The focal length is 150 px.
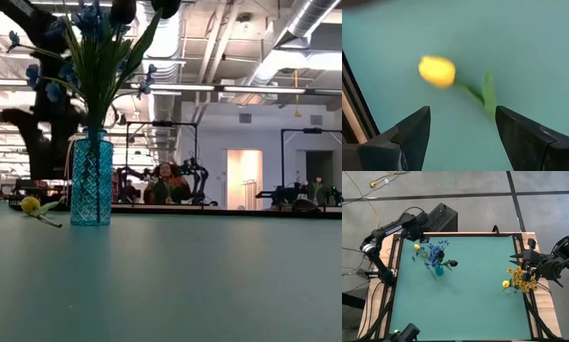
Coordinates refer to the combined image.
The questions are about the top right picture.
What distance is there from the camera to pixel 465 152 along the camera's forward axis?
24.3 centimetres

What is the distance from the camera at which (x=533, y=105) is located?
0.219m

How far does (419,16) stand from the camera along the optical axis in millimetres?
186

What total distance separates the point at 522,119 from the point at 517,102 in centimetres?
14.4

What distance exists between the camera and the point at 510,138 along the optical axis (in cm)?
8.6

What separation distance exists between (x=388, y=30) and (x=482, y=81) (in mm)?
138

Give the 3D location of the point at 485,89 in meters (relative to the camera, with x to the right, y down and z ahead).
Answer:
(0.040, 0.006, 0.213)

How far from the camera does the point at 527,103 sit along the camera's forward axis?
219 millimetres

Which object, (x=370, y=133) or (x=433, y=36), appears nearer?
(x=433, y=36)

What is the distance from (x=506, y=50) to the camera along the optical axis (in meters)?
0.198

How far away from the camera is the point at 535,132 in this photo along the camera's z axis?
0.224 ft

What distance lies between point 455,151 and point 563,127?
0.540 ft

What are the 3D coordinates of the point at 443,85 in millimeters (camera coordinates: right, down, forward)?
(-15, 0, 202)

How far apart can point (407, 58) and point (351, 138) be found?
15.4 cm

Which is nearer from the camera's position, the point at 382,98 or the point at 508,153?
the point at 508,153

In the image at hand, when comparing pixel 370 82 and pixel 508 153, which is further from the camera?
pixel 370 82

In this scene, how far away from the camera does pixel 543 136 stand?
0.212 ft

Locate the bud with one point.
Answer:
[437, 71]
